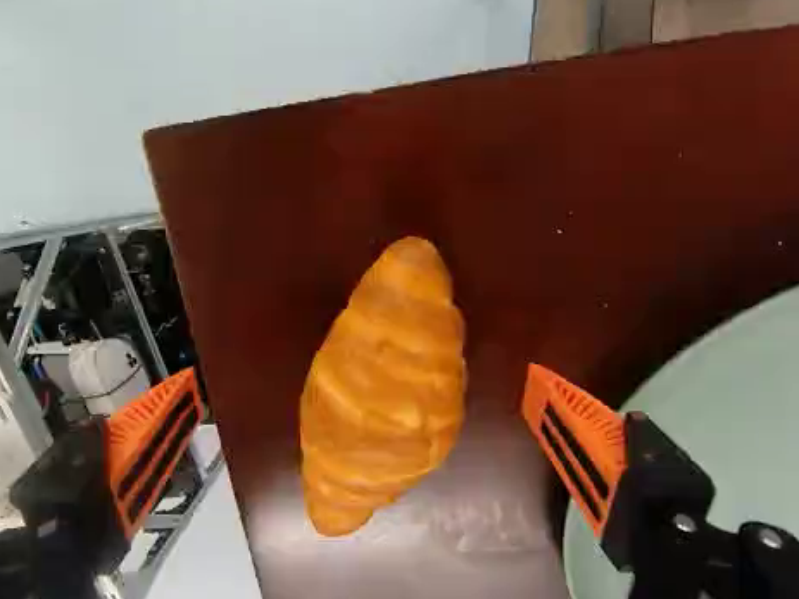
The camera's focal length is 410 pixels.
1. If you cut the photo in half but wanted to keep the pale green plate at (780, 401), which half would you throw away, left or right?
left
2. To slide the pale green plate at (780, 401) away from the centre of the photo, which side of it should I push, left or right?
left
